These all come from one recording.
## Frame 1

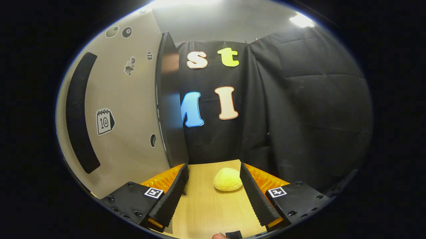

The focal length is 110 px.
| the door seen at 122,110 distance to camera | 16 centimetres. |
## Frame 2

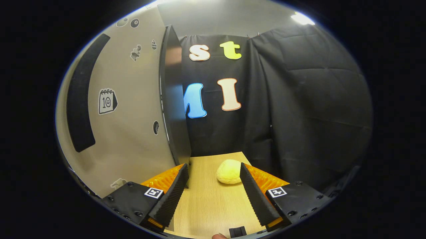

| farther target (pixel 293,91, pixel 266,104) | Pixel 266,104. |
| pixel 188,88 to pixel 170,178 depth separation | 63 centimetres. |
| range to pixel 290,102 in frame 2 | 60 centimetres. |
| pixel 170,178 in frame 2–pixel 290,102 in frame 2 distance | 81 centimetres. |
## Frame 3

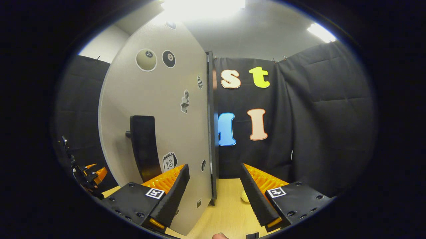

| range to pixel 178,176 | 11 centimetres. |
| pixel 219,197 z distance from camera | 52 centimetres. |
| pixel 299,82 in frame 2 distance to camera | 50 centimetres. |
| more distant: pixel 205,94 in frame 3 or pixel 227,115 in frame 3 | Pixel 227,115 in frame 3. |
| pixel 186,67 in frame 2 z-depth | 73 centimetres. |
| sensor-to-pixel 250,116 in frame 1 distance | 84 centimetres. |
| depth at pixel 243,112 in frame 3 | 82 centimetres. |
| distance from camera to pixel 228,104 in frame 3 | 83 centimetres. |
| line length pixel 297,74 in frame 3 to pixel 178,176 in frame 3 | 110 centimetres. |
